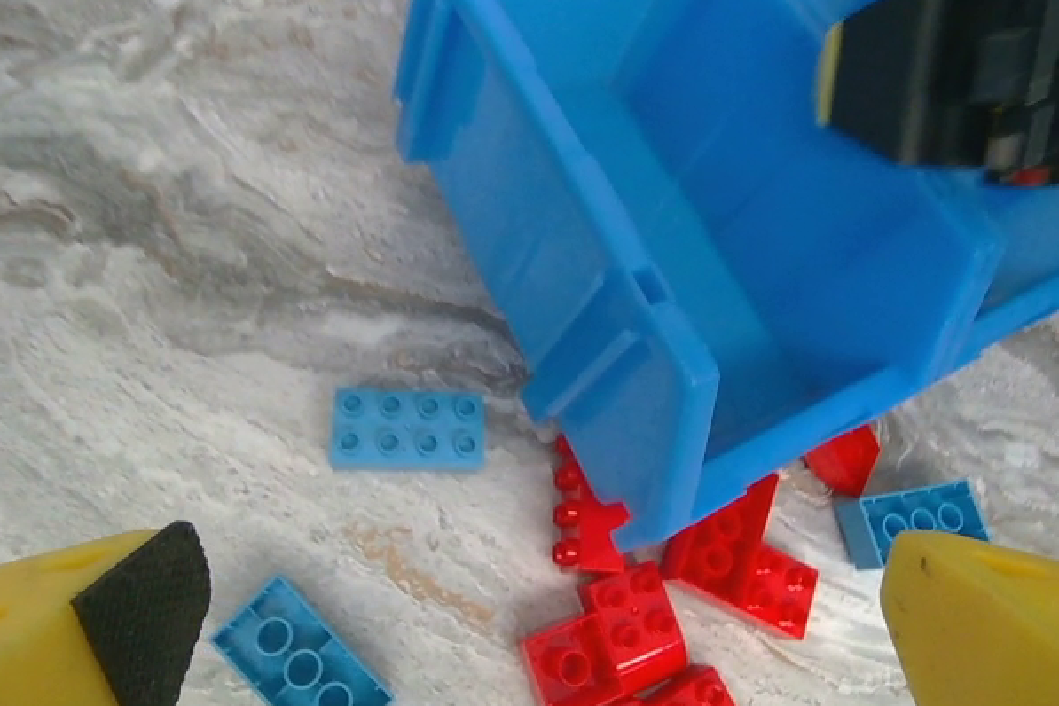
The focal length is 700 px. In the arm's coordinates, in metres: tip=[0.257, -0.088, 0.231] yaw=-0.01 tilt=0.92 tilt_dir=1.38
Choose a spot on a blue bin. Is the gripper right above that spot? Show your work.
Blue bin: pixel (726, 288)
Where the gripper would land: (419, 622)
Offset right in the picture ≈ 0.138 m
Offset up in the picture ≈ 0.152 m
Picture right, in the arm's axes = (cos(yaw), sin(yaw)) = (cos(-0.01), sin(-0.01)) = (1.000, -0.010)
Picture up, in the arm's axes = (-sin(yaw), cos(yaw)) = (0.010, 1.000)
Move = offset right * picture right + offset up * picture up = 0.138 * (1.000, -0.010) + 0.152 * (0.010, 1.000) = (0.140, 0.151) m
New position = tip + move = (0.257, -0.088) + (0.140, 0.151) = (0.397, 0.063) m
Distance to move = sqrt(0.140^2 + 0.151^2) = 0.206 m
Lined up (within 0.02 m)? 0.206 >= 0.02, so no
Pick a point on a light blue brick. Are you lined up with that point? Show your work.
Light blue brick: pixel (871, 520)
Where the gripper would land: (419, 622)
Offset right in the picture ≈ 0.207 m
Offset up in the picture ≈ 0.045 m
Picture right, in the arm's axes = (cos(yaw), sin(yaw)) = (cos(-0.01), sin(-0.01)) = (1.000, -0.010)
Picture up, in the arm's axes = (-sin(yaw), cos(yaw)) = (0.010, 1.000)
Move = offset right * picture right + offset up * picture up = 0.207 * (1.000, -0.010) + 0.045 * (0.010, 1.000) = (0.207, 0.043) m
New position = tip + move = (0.257, -0.088) + (0.207, 0.043) = (0.464, -0.045) m
Distance to move = sqrt(0.207^2 + 0.043^2) = 0.211 m
Lined up (within 0.02 m)? 0.211 >= 0.02, so no
